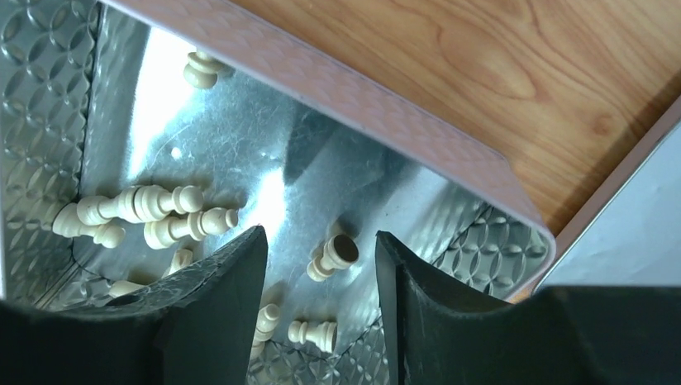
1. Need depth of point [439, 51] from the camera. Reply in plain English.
Point [439, 51] has a depth from the camera of 0.127 m.
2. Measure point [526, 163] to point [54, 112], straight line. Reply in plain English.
The distance of point [526, 163] from point [54, 112] is about 0.183 m.
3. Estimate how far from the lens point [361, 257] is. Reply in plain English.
The camera depth at point [361, 257] is 0.181 m.
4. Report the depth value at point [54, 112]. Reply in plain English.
Seen from the camera, point [54, 112] lies at a depth of 0.125 m.
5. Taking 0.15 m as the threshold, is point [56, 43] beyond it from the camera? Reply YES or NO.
NO
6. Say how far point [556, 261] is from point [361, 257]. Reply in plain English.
Point [361, 257] lies at a distance from point [556, 261] of about 0.088 m.
